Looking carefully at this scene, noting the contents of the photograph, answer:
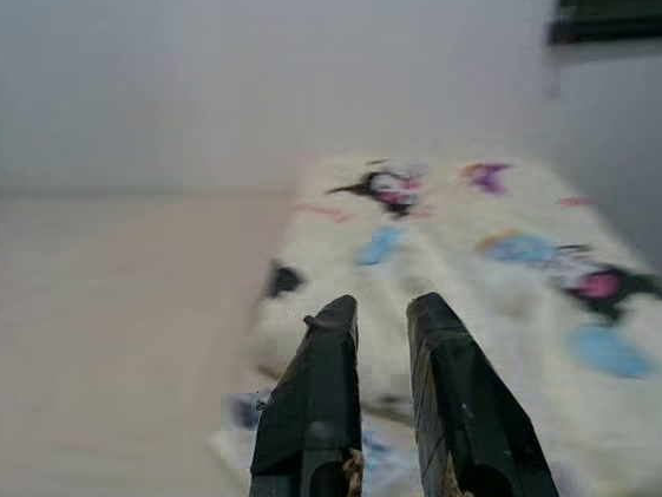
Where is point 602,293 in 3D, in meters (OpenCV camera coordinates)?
(0.413, 0.068, 0.726)

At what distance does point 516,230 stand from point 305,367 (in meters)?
0.910

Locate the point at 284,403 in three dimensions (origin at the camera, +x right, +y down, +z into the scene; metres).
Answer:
(-0.007, 0.023, 0.072)

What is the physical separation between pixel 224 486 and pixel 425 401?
542 millimetres

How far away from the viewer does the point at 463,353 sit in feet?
0.258

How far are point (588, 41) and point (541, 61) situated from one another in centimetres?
9.8

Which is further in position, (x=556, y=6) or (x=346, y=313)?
(x=556, y=6)

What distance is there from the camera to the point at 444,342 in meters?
0.081

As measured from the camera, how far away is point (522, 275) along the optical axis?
0.650m

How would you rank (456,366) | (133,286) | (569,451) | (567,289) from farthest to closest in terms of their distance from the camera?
1. (133,286)
2. (567,289)
3. (569,451)
4. (456,366)

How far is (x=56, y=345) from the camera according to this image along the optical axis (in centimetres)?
80.3

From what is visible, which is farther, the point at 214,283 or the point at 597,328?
the point at 214,283

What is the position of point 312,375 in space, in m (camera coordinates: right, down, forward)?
(-0.003, 0.020, 0.073)

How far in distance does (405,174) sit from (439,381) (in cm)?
109.3

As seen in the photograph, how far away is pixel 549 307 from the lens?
0.584 metres

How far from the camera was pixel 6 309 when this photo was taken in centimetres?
88.3

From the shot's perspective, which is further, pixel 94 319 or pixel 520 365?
pixel 94 319

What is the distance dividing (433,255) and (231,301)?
1.304 ft

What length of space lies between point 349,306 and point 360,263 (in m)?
0.591

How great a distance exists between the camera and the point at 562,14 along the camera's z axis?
0.999 m

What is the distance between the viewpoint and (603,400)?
1.565 feet

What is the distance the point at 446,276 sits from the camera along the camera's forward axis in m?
0.580

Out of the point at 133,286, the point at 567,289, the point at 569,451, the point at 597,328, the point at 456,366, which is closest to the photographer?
the point at 456,366
